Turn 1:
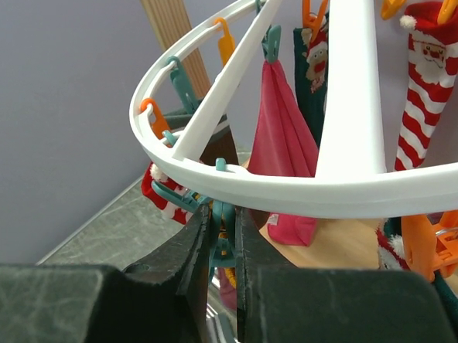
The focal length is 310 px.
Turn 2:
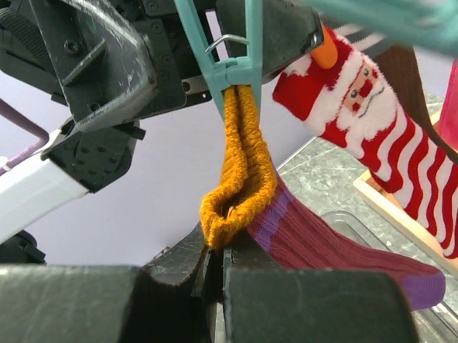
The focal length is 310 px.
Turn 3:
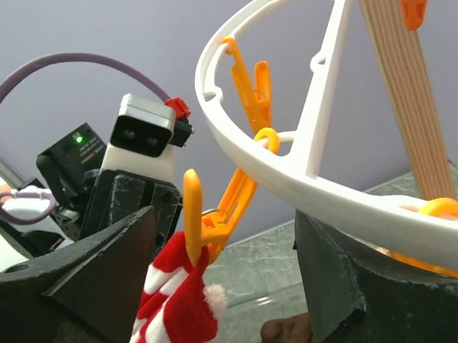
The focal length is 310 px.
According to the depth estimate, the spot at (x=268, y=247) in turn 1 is 9 cm from the camera.
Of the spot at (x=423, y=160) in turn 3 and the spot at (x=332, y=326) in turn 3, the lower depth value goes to the spot at (x=332, y=326) in turn 3.
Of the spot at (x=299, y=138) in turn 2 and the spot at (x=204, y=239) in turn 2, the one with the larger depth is the spot at (x=299, y=138) in turn 2.
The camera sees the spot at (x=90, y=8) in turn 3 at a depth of 64 cm.
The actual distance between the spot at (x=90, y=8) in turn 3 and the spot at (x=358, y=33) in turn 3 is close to 56 cm.
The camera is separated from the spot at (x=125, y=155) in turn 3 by 25 cm.
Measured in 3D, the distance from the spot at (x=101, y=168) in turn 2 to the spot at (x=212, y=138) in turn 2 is 46 cm.
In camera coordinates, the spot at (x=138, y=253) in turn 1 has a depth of 66 cm.
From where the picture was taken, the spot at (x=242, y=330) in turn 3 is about 62 cm away.
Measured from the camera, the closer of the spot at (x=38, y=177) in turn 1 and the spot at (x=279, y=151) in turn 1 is the spot at (x=279, y=151) in turn 1.
